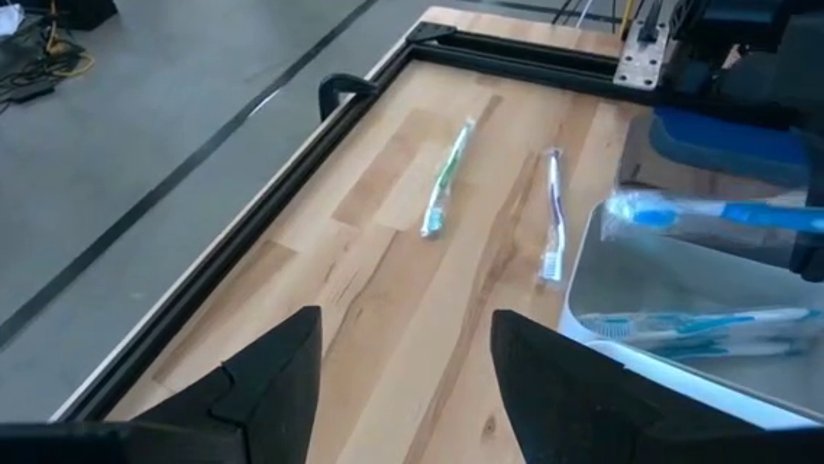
Aligning the TCP with the toothbrush at <800, 219> requires a shift to the right.
Projected onto the approach axis, the distance from the fingertips to the toothbrush at <800, 219> comes to 0.137m.
